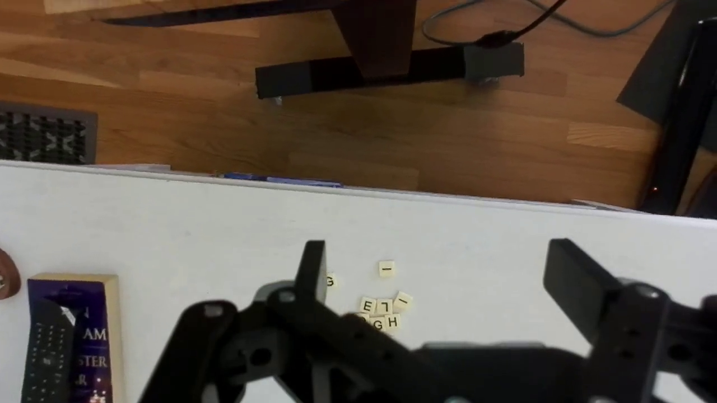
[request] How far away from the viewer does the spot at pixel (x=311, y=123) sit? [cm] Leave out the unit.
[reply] 112.5
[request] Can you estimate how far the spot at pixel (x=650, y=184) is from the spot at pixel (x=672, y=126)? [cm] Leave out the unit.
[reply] 14.9
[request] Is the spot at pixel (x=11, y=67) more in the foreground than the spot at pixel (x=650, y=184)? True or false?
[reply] false
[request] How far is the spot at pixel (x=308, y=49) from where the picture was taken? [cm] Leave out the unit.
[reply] 110.8
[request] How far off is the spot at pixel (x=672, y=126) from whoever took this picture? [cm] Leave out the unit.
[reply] 100.7
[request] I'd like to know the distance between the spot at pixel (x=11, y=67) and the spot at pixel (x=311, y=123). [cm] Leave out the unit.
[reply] 91.3
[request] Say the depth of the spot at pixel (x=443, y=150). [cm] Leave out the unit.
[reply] 109.2
